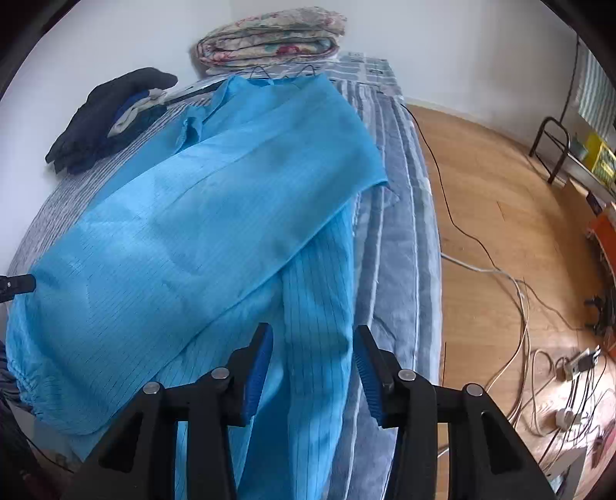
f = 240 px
- How much depth separates the surface at [192, 393] from the surface at [456, 253] in meters? Just the number.
= 0.501
- How far away from the viewer does the surface at [248, 251] sit in meters? Just the number.
= 0.177
- Determine the distance from the surface at [456, 253] to the surface at [387, 129]. I need it in meters. Just the number.
= 0.425
- Distance of the surface at [387, 129] from the lens in meters? Just the number.
= 0.313
- depth of the surface at [290, 456]
I need it in meters. Just the number.
= 0.097
- distance camera the surface at [338, 424]
I need it in meters. Just the number.
= 0.110
- Estimate depth: the surface at [258, 353]. I need it in meters. Just the number.
= 0.095
- Based on this photo, what's the distance between the surface at [338, 424] and the surface at [290, 456] in meters? Just the number.
= 0.033
